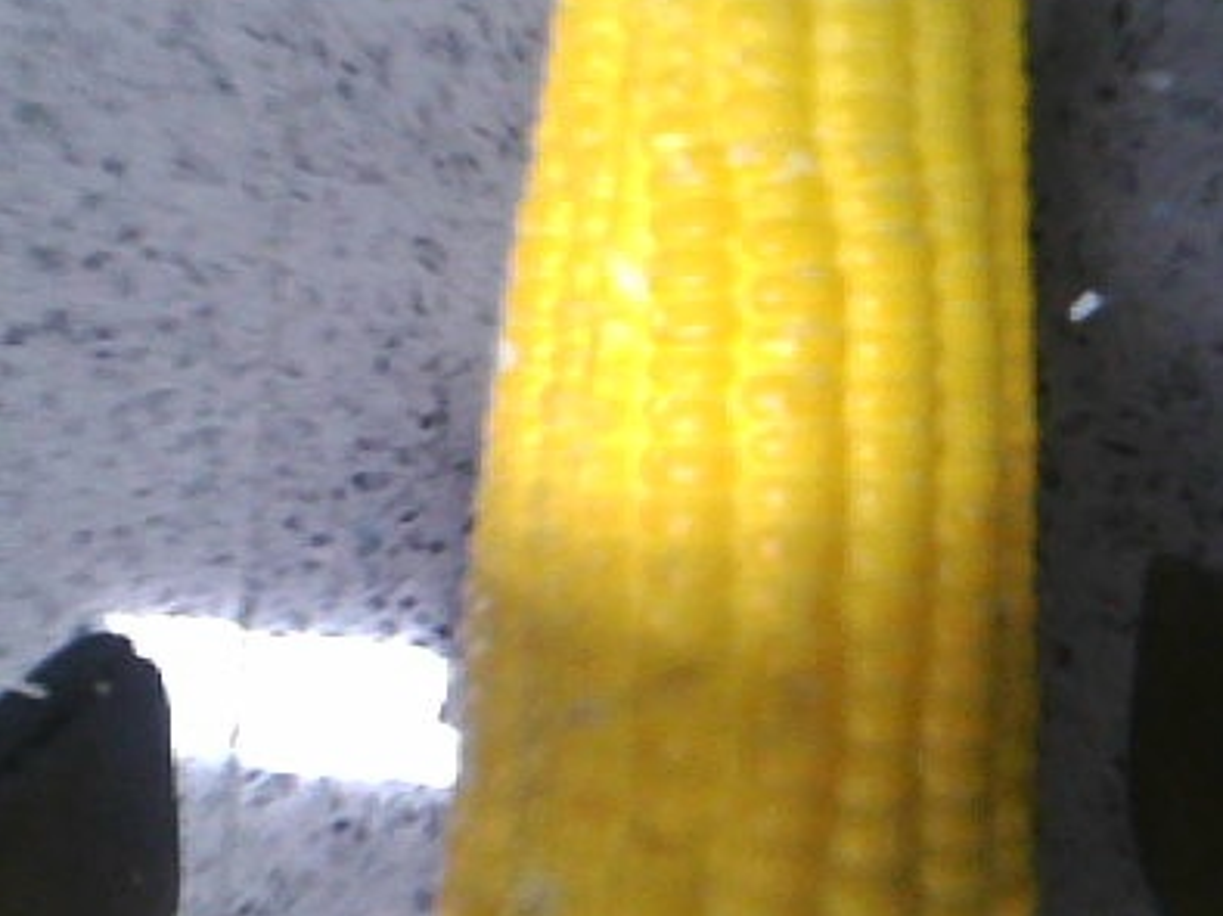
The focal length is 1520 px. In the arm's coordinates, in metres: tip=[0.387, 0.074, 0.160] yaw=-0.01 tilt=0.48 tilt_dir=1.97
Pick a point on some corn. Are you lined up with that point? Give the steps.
Corn: pixel (749, 442)
Spot straight below the gripper: (671, 735)
Error right in the picture ≈ 0.007 m
Error up in the picture ≈ 0.022 m
Picture right, in the arm's axes = (cos(yaw), sin(yaw)) = (cos(-0.01), sin(-0.01)) = (1.000, -0.010)
Picture up, in the arm's axes = (-sin(yaw), cos(yaw)) = (0.010, 1.000)
Move = error right × picture right + error up × picture up = 0.007 × (1.000, -0.010) + 0.022 × (0.010, 1.000) = (0.007, 0.022) m
Goal = tip + move = (0.387, 0.074) + (0.007, 0.022) = (0.394, 0.096) m
Length of the move = √(0.007² + 0.022²) = 0.023 m
Lined up (within 0.02 m)? 0.023 ≥ 0.02, so no
